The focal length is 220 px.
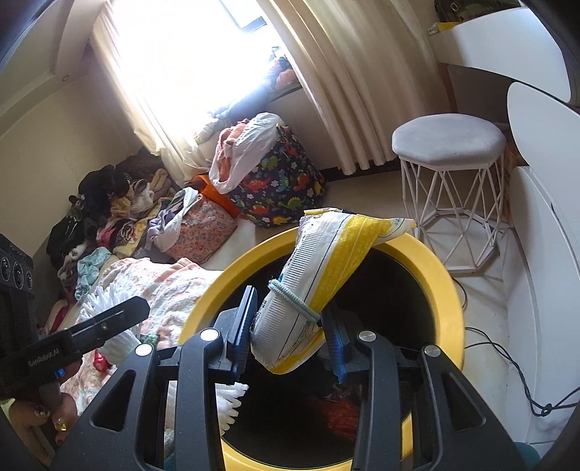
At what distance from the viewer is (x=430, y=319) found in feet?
0.425

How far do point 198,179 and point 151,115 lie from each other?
682 millimetres

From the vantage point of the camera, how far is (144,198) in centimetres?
145.7

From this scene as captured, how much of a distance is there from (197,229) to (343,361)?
1.412m

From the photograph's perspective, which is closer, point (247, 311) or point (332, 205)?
point (247, 311)

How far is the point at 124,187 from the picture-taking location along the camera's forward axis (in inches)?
52.37

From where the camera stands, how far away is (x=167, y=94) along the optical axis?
4.158 ft

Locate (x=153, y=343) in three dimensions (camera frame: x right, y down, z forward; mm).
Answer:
(-193, 148, 250)

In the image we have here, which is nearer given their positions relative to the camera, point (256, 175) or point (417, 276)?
point (417, 276)

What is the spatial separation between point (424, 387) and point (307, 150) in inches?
52.48

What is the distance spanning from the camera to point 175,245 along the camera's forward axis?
128.7 cm

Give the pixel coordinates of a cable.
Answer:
(507, 358)

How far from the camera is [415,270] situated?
0.155 meters

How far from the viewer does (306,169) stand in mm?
1141

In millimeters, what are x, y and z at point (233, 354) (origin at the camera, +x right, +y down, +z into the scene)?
(-20, 41, 71)

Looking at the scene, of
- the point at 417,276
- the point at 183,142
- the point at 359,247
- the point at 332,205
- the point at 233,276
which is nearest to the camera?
the point at 359,247

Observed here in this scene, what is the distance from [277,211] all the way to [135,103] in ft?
5.159

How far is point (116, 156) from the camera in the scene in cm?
185.1
